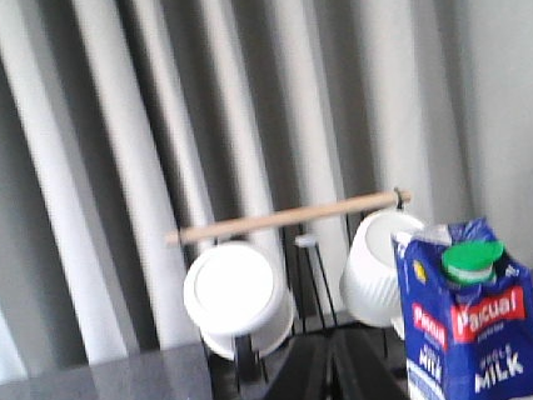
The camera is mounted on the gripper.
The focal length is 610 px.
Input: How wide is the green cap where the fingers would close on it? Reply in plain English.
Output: The green cap is approximately 0.028 metres in width.
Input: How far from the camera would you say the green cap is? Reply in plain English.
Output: The depth at the green cap is 0.343 metres.
